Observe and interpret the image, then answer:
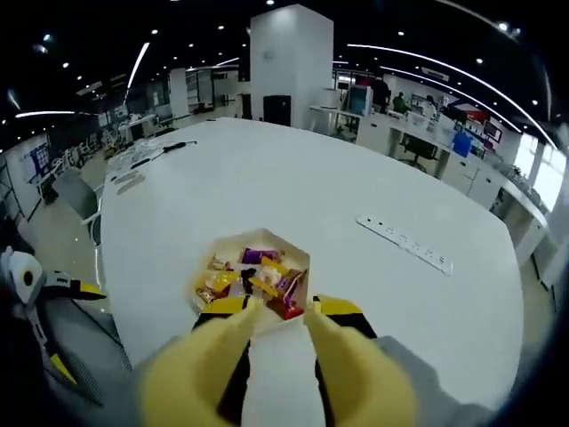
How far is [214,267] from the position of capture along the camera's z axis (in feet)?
1.03

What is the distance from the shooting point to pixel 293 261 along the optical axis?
1.101 feet

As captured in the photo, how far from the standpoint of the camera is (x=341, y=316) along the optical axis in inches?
3.14

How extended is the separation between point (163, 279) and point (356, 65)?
726.3 cm

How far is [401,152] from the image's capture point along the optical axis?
2.60 metres

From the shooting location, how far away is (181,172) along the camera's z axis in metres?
0.65

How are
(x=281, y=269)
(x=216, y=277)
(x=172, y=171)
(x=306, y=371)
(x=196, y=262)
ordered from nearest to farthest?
(x=306, y=371) → (x=216, y=277) → (x=281, y=269) → (x=196, y=262) → (x=172, y=171)

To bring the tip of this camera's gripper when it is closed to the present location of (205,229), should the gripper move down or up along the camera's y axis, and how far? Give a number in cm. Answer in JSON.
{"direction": "up", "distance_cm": 2.8}

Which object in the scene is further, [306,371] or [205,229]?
[205,229]

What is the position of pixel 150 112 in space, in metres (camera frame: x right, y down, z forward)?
(-4.061, -3.270, 4.029)

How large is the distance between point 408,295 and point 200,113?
675.0cm

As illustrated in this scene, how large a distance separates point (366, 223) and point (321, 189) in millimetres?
176

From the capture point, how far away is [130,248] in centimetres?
34.7

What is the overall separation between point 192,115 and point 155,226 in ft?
20.76

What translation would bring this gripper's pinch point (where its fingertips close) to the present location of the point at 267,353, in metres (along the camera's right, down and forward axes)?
(-0.033, 0.140, 0.090)

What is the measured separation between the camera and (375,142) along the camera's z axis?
1933 mm

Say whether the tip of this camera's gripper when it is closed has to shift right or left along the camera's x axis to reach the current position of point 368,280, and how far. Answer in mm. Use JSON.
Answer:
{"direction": "right", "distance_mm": 151}

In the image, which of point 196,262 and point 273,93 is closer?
point 196,262

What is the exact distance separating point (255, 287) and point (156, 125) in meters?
5.95

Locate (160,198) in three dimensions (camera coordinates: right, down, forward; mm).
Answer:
(-389, -62, 507)

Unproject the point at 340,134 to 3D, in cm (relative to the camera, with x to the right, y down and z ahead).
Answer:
(104.3, -147.6, 296.2)

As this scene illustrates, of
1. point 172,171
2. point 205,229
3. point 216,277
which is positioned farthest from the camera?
point 172,171

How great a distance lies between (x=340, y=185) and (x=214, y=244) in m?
0.41

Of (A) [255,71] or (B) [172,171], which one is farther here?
(A) [255,71]

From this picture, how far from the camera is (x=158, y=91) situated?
3836 millimetres

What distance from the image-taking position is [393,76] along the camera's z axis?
3968 mm

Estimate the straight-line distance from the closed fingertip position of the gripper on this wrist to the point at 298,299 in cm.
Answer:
15.9
